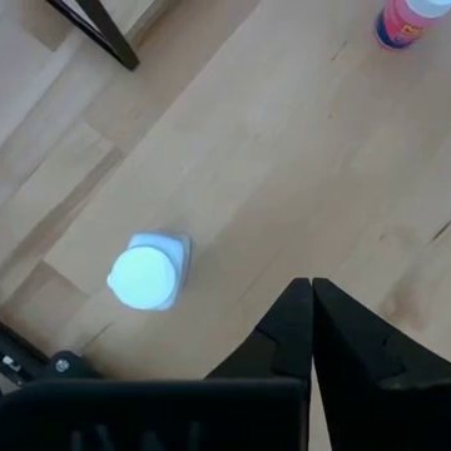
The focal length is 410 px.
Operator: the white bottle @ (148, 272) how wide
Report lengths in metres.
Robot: 0.043 metres
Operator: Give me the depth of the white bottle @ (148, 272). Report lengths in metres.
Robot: 0.247 metres
